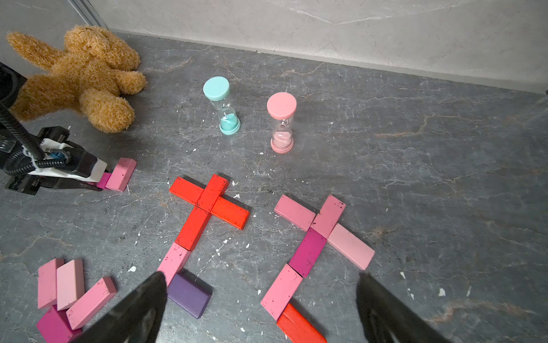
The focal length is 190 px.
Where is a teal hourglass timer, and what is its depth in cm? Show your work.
Position in the image: (223, 107)
Opposite edges: (213, 77), (229, 135)
Size in the image = √((229 - 213)² + (135 - 77)²) = 60 px
True size ≈ 10.5 cm
Distance = focal length · true size / size in the image = 190 · 10.5 / 60 = 33.2 cm
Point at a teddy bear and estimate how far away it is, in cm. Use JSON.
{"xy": [86, 74], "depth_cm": 41.4}
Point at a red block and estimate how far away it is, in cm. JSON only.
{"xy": [299, 327], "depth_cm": 24.5}
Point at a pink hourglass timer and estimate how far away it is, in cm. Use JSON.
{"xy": [281, 121], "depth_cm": 29.1}
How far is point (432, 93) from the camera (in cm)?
38.1
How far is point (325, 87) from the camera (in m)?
0.418
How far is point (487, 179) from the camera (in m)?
0.304
